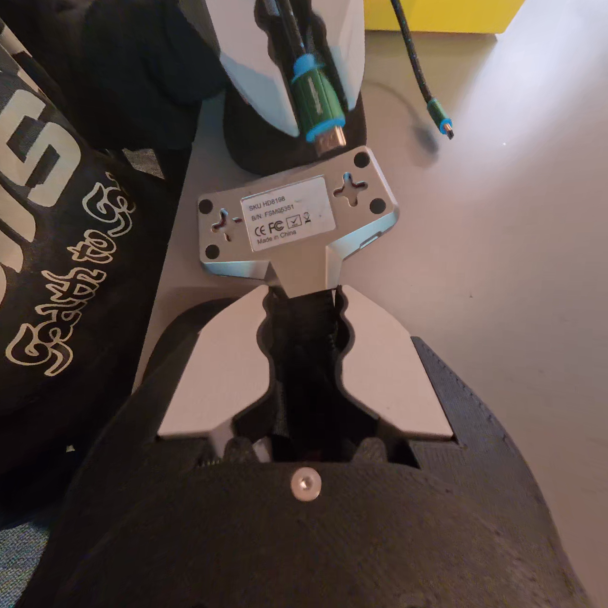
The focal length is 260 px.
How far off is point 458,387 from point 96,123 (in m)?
0.371

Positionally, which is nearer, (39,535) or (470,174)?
(470,174)

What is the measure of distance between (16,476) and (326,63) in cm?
32.1

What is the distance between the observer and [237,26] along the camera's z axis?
0.408ft

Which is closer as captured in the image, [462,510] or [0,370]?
[462,510]

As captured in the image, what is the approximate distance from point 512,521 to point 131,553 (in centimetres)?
6.7

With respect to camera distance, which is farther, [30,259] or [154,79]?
[154,79]

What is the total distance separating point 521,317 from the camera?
190 mm

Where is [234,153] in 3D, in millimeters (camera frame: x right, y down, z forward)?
(-58, -125, 217)

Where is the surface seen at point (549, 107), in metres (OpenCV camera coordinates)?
(0.272, -0.217, 0.287)

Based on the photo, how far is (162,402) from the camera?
6.9 cm

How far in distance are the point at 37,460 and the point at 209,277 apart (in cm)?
18.2

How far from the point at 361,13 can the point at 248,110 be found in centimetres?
13.6

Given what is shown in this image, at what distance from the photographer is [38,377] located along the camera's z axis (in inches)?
7.13

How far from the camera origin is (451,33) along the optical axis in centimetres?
32.8

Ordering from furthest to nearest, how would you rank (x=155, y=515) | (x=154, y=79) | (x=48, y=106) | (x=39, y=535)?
(x=39, y=535), (x=154, y=79), (x=48, y=106), (x=155, y=515)

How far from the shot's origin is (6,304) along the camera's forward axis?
168 mm

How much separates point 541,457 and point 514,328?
8.2 cm

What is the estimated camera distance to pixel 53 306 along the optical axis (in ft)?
0.616

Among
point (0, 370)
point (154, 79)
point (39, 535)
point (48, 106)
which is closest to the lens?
point (0, 370)

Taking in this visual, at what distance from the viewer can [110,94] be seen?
23.7 centimetres

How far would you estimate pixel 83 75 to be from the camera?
0.230 m

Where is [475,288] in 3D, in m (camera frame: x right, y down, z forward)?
(0.131, -0.012, 0.197)
